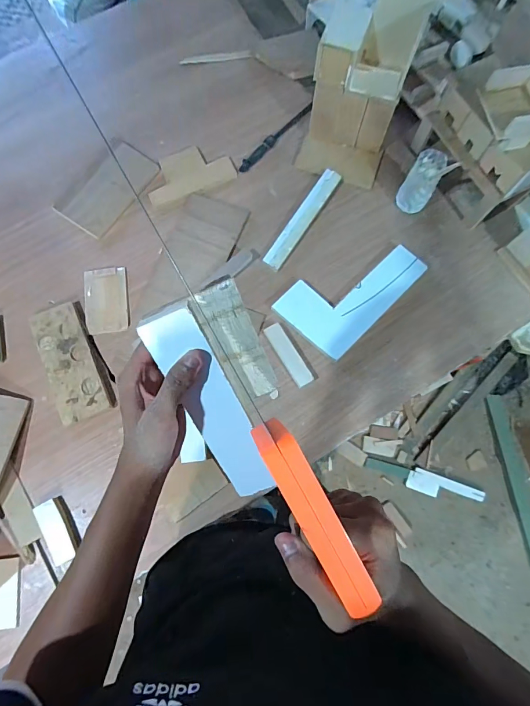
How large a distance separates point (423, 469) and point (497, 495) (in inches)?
11.55

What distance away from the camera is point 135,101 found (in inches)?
35.34

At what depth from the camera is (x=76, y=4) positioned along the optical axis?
1782 mm

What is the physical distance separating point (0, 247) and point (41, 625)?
770 mm

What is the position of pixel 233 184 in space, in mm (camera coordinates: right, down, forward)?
(-70, -367, 850)

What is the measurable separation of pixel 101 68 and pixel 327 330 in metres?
0.837

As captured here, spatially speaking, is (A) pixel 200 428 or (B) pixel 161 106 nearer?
(A) pixel 200 428

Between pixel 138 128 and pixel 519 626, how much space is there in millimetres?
1908

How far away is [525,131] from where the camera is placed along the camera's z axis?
668mm

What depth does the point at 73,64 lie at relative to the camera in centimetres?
94.0

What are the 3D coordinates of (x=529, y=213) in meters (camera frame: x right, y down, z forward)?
(0.547, -0.285, 0.828)

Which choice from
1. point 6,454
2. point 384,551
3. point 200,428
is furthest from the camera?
point 6,454

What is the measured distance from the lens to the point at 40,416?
0.693 m

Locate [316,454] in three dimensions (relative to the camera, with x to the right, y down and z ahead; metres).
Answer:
(0.100, 0.198, 0.716)

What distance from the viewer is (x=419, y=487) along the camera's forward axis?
138.9 cm

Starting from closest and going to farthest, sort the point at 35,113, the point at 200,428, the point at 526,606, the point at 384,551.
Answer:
the point at 384,551 → the point at 200,428 → the point at 35,113 → the point at 526,606

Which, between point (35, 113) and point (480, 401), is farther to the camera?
point (480, 401)

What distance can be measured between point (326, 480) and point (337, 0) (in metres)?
1.378

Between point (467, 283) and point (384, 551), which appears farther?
point (467, 283)

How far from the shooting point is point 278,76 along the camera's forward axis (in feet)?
3.013

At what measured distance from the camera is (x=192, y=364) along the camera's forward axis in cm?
29.5

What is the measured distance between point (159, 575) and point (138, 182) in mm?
776

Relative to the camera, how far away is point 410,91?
2.805ft
